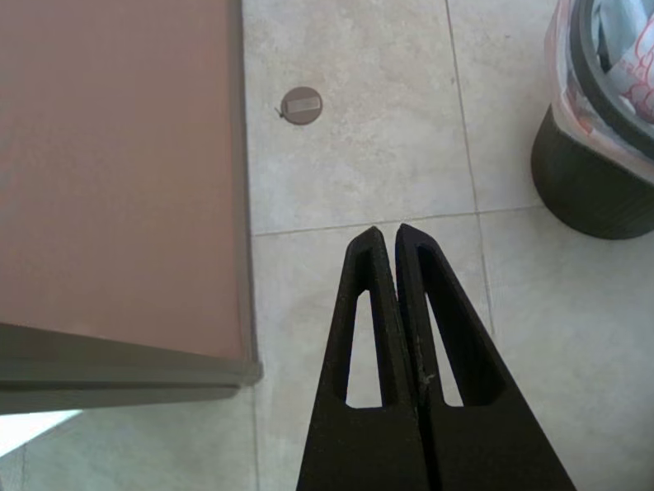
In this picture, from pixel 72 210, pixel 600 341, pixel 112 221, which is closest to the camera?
pixel 72 210

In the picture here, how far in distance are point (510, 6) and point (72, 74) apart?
65.5 centimetres

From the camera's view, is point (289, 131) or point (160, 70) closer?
point (160, 70)

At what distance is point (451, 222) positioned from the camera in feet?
2.317

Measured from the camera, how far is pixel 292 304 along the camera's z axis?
70.8 centimetres

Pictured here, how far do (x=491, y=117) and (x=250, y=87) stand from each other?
0.346 m

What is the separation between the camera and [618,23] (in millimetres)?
468

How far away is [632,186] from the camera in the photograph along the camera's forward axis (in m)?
0.499

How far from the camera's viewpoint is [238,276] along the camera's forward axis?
0.655 m

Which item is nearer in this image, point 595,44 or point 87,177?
point 87,177

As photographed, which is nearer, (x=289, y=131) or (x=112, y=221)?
(x=112, y=221)

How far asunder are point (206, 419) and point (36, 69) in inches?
19.51

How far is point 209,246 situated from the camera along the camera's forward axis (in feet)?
1.868

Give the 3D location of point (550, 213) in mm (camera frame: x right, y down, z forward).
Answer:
(288, -42, 688)

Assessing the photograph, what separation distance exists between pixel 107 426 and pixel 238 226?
1.020ft

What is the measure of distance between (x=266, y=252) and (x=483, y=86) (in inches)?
14.85

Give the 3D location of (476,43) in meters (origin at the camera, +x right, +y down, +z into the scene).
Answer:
(0.212, -0.287, 0.770)

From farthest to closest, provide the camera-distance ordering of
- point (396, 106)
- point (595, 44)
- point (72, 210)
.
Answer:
1. point (396, 106)
2. point (595, 44)
3. point (72, 210)

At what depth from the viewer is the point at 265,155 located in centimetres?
76.4

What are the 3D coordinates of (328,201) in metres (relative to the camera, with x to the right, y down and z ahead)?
(0.002, -0.059, 0.736)

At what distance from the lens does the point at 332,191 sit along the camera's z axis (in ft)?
2.423

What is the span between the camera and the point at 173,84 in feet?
1.692

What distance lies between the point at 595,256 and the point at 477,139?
21.7 centimetres
